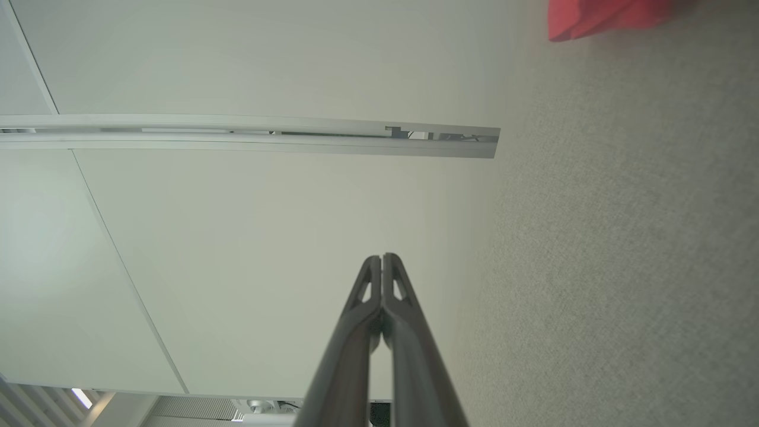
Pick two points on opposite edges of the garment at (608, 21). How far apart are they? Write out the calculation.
Physical size ≈ 6.4 cm
Opposite edges: (547, 21), (665, 21)
Size in pixels = 665 − 547 = 118 px
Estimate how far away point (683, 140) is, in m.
0.128
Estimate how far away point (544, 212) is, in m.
0.243
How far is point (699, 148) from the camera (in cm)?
12.0
